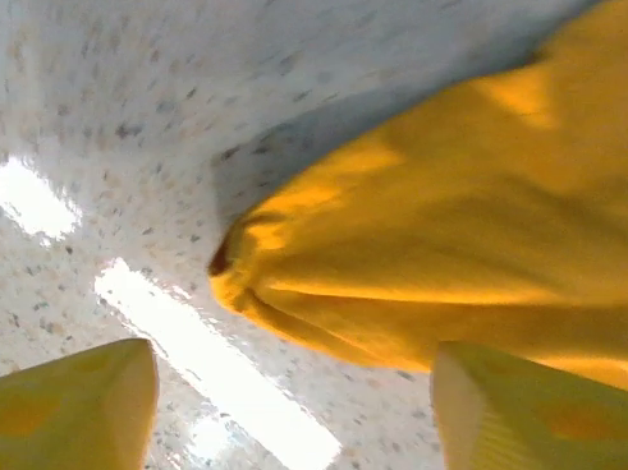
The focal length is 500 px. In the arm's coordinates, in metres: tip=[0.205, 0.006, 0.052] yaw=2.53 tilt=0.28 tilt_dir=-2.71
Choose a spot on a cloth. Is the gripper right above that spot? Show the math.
Cloth: pixel (513, 215)
Going straight down, the gripper lands at: (271, 278)
Offset right in the image: about 0.068 m
Offset up in the image: about 0.015 m
Image right, in the arm's axes = (cos(yaw), sin(yaw)) = (cos(2.53), sin(2.53)) = (-0.819, 0.574)
Image up, in the arm's axes = (-sin(yaw), cos(yaw)) = (-0.574, -0.819)
Move = offset right * image right + offset up * image up = 0.068 * (-0.819, 0.574) + 0.015 * (-0.574, -0.819) = (-0.064, 0.027) m
Target = tip + move = (0.205, 0.006) + (-0.064, 0.027) = (0.141, 0.033) m
Distance to move = sqrt((-0.064)^2 + 0.027^2) = 0.069 m
Lined up (within 0.02 m)? 0.069 >= 0.02, so no
